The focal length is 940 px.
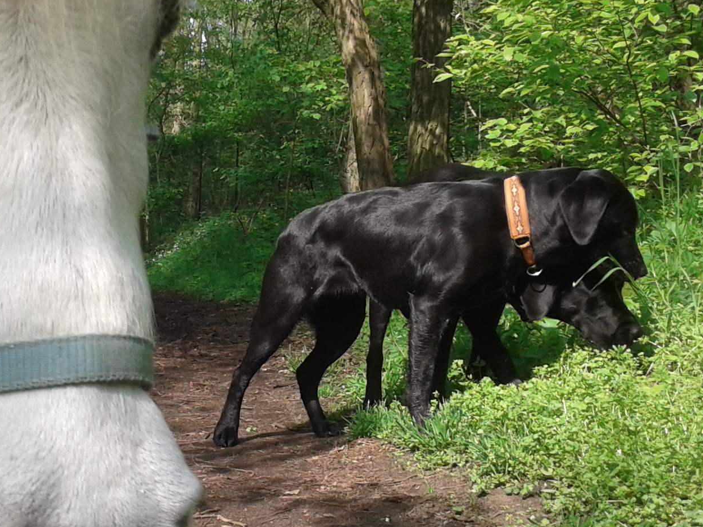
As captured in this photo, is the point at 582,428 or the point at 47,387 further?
the point at 582,428

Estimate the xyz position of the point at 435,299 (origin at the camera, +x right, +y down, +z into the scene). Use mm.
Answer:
(484, 218, 5625)

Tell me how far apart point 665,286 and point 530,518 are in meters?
2.13

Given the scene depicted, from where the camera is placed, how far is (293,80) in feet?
41.8

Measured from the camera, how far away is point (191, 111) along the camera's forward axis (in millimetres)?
17118

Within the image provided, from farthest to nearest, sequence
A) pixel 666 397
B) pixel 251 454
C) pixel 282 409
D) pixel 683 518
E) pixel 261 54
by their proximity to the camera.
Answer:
1. pixel 261 54
2. pixel 282 409
3. pixel 251 454
4. pixel 666 397
5. pixel 683 518

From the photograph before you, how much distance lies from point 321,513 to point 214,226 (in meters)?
10.8

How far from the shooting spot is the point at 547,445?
15.4 ft

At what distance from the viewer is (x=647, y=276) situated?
19.5 ft

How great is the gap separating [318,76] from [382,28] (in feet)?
5.68

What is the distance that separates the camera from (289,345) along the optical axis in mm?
8990

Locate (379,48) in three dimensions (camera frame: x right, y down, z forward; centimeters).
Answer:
(34, -286, 1299)

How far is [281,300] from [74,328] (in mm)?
5090

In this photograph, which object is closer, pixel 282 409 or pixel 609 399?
pixel 609 399

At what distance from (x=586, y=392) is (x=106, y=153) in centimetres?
419

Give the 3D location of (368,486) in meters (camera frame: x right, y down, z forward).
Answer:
(0.09, 1.20, 5.01)

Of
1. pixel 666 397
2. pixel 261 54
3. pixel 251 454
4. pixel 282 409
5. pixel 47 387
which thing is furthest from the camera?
pixel 261 54

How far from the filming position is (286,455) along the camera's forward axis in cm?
575

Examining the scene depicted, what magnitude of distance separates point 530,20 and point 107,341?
5752mm

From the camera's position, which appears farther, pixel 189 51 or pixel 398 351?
pixel 189 51

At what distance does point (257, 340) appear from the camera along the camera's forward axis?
6.20m

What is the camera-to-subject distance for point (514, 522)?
4.27 metres

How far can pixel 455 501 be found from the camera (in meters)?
4.64
